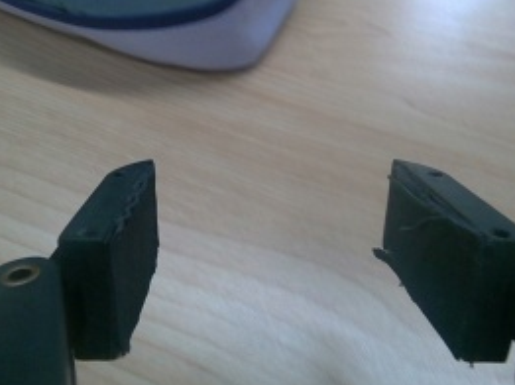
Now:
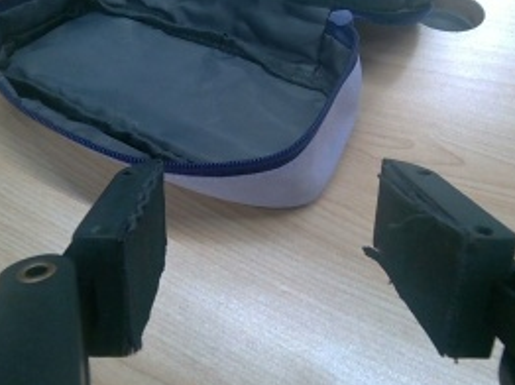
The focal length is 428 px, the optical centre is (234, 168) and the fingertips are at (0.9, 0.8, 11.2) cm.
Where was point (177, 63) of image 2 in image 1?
out of view
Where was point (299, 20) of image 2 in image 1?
out of view
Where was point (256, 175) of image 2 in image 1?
[192, 26]
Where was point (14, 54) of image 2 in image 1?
out of view
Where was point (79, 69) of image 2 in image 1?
out of view
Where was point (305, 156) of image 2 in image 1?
[240, 14]
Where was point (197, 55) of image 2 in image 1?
out of view
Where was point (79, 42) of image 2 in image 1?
out of view
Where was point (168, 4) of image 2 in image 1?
out of view
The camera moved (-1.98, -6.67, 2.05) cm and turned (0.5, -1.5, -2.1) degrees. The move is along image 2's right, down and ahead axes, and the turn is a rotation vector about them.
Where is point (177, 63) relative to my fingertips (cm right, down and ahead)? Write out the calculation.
In image 1: out of view, so can't triangulate
Depth ~ 26.1 cm
Right of the camera = (x - centre x) * depth / focal length = (177 - 234) * 26.1 / 428 = -3.5 cm
Down from the camera = (y - centre y) * depth / focal length = (63 - 168) * 26.1 / 428 = -6.4 cm
From the fingertips = (right, down, depth) - fingertips = (-3.5, -6.4, 26.1) - (0.9, 0.8, 11.2) = (-4.4, -7.2, 14.9) cm
Between the fingers? no
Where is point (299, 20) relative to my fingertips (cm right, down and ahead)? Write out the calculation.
In image 1: out of view, so can't triangulate
Depth ~ 24.7 cm
Right of the camera = (x - centre x) * depth / focal length = (299 - 234) * 24.7 / 428 = 3.8 cm
Down from the camera = (y - centre y) * depth / focal length = (20 - 168) * 24.7 / 428 = -8.5 cm
From the fingertips = (right, down, depth) - fingertips = (3.8, -8.5, 24.7) - (0.9, 0.8, 11.2) = (2.9, -9.3, 13.5) cm
Between the fingers? no
